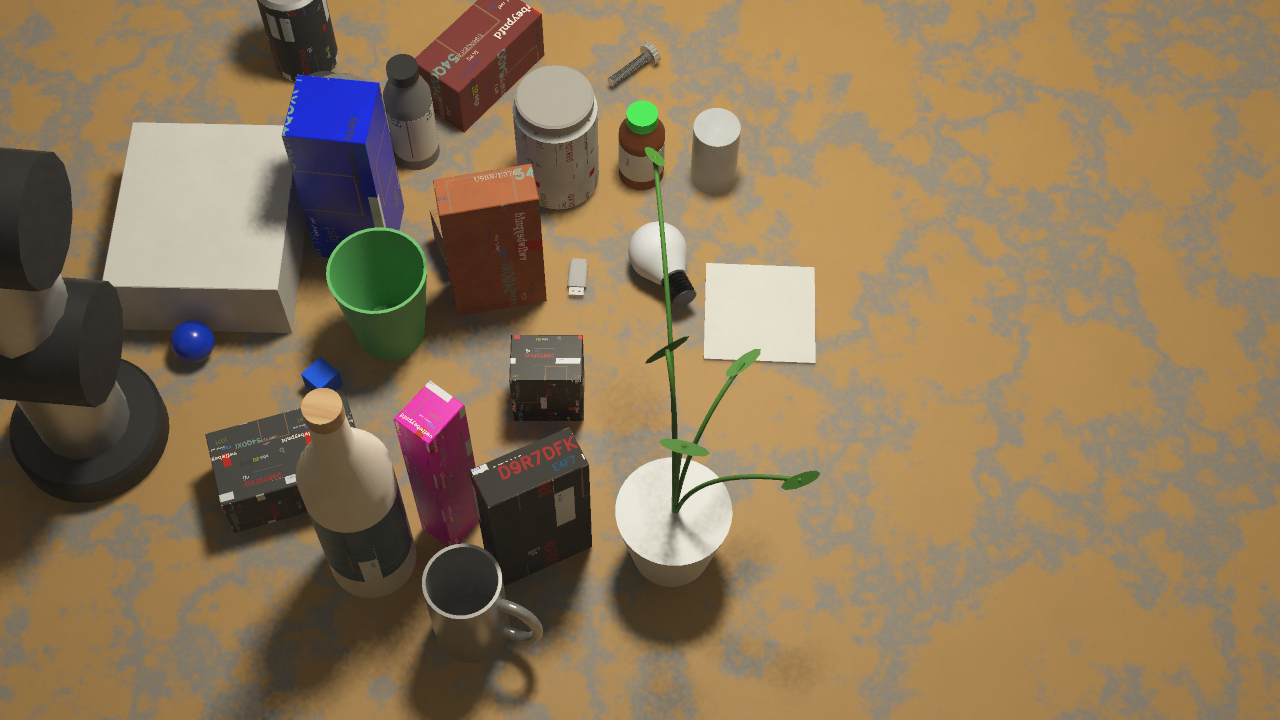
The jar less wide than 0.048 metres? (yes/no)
no
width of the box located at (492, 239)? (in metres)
0.09 metres wide.
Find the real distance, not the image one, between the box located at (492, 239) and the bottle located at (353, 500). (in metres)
Somewhere around 0.31 metres.
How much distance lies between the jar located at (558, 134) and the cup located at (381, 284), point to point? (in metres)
That's roughly 0.22 metres.
